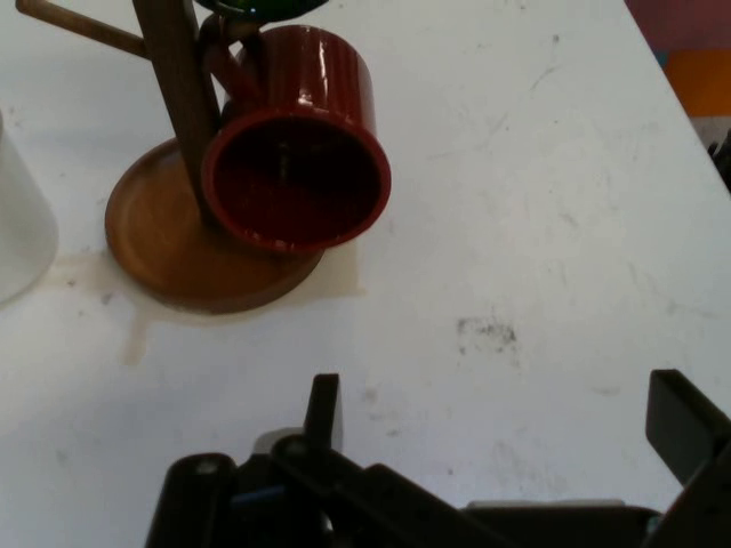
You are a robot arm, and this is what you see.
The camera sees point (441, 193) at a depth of 0.476 m.
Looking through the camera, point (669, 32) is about 1.133 m away.
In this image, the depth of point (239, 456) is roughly 0.372 m.
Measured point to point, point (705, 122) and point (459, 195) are 0.922 m apart.
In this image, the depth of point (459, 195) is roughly 0.474 m.
